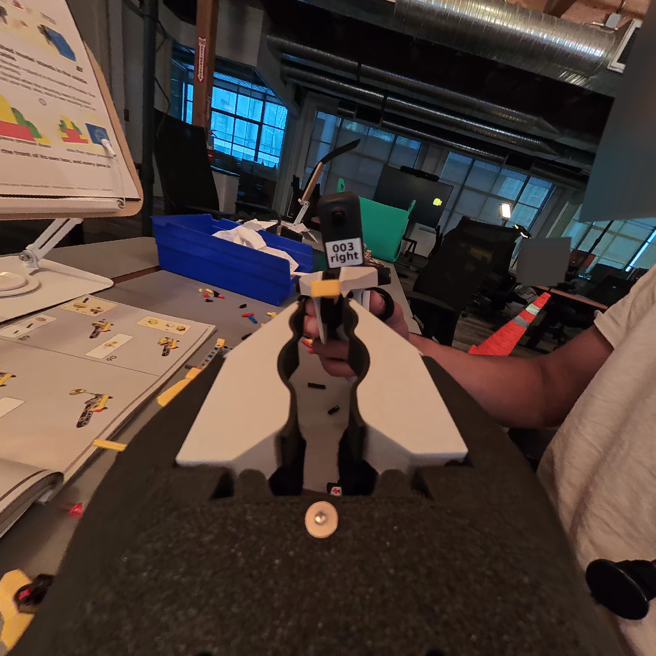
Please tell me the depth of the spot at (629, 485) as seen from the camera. 0.232 meters
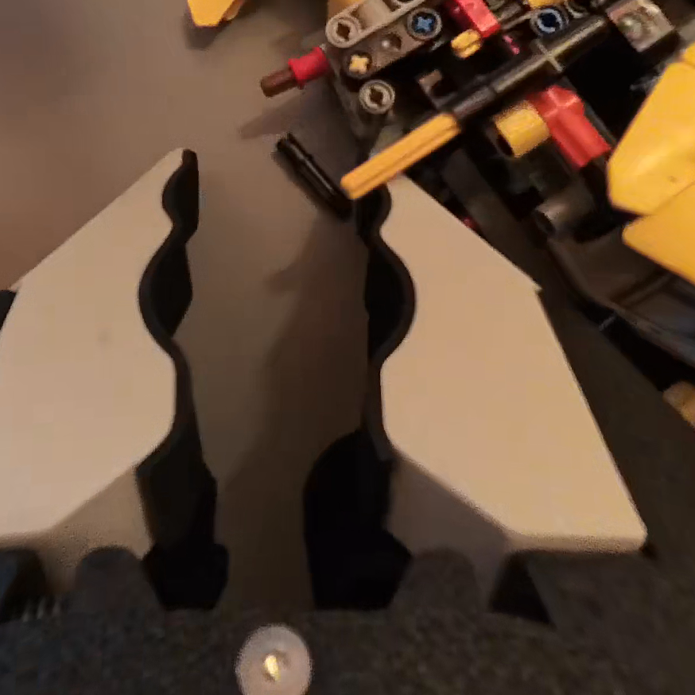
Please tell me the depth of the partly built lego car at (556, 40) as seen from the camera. 0.113 meters
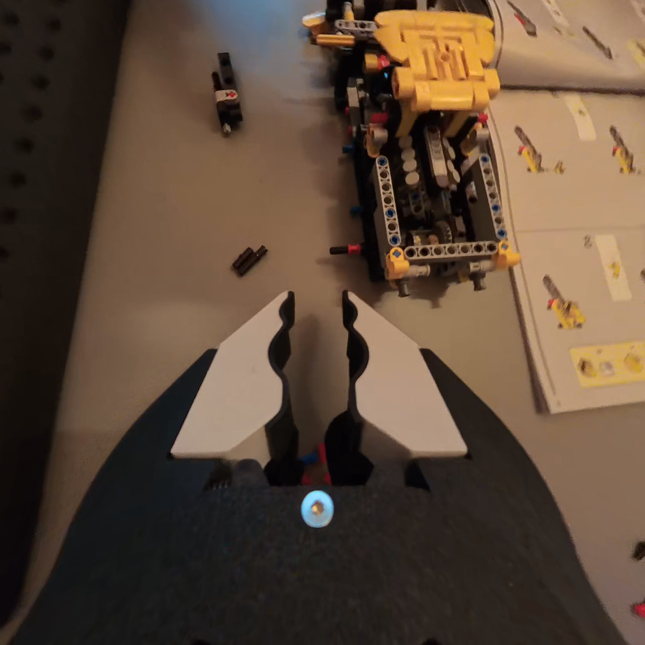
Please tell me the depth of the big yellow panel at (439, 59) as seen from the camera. 0.142 meters
